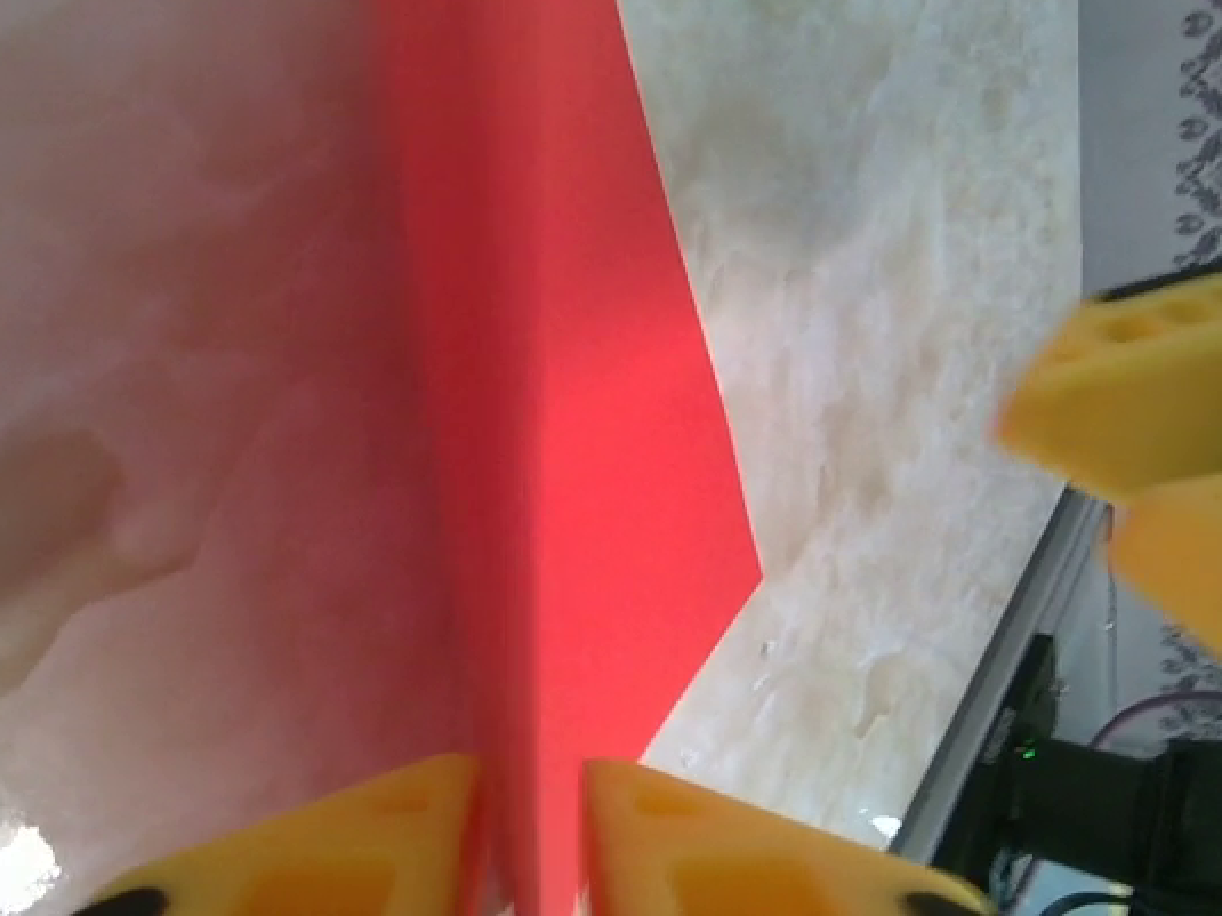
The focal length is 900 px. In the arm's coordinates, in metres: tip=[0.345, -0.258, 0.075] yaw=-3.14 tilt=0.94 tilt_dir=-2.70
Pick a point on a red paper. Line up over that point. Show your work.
Red paper: at (590, 476)
Going straight down, the gripper lands at: (210, 673)
Error right in the image: about 0.086 m
Error up in the image: about 0.023 m
Image right, in the arm's axes = (cos(yaw), sin(yaw)) = (cos(-3.14), sin(-3.14)) = (-1.000, -0.002)
Image up, in the arm's axes = (-sin(yaw), cos(yaw)) = (0.002, -1.000)
Move = error right * image right + error up * image up = 0.086 * (-1.000, -0.002) + 0.023 * (0.002, -1.000) = (-0.086, -0.023) m
Target = tip + move = (0.345, -0.258) + (-0.086, -0.023) = (0.259, -0.281) m
Distance to move = sqrt((-0.086)^2 + (-0.023)^2) = 0.089 m
Lined up before the move (within 0.02 m)? 0.089 >= 0.02, so no
